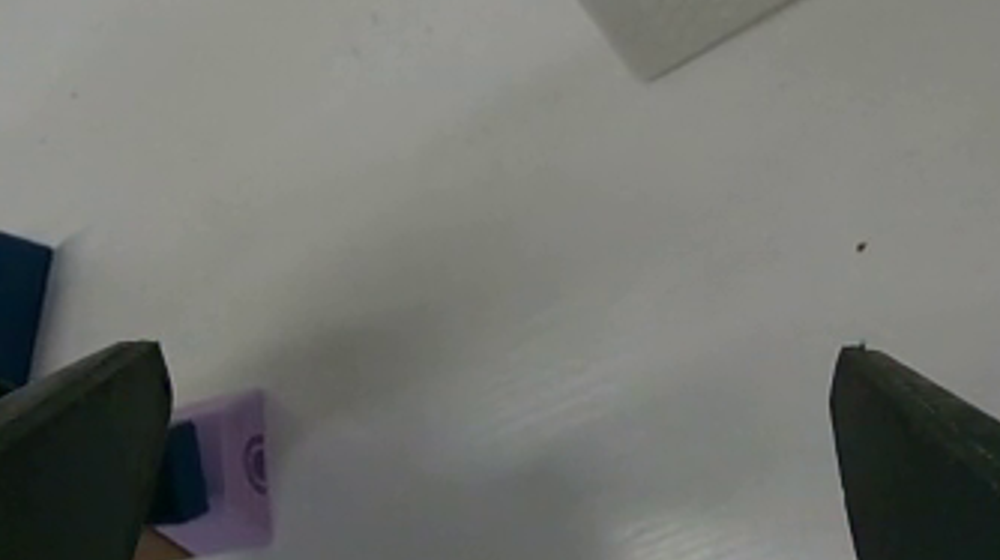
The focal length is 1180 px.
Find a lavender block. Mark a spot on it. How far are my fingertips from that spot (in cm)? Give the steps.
Where the fingertips would meet: pixel (492, 376), depth ≈ 14.9 cm
Lavender block: pixel (229, 426), depth ≈ 38.0 cm
Forward = object depth - fingertip depth = 38.0 - 14.9 = 23.1 cm
Right of the fingertips ≈ -9.4 cm
Down from the fingertips ≈ 4.6 cm
Distance = √(forward² + right² + down²) = √(23.1² + (-9.4)² + 4.6²) = 25.4 cm
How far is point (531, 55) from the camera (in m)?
0.398
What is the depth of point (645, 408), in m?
0.354
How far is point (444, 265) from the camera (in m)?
0.390
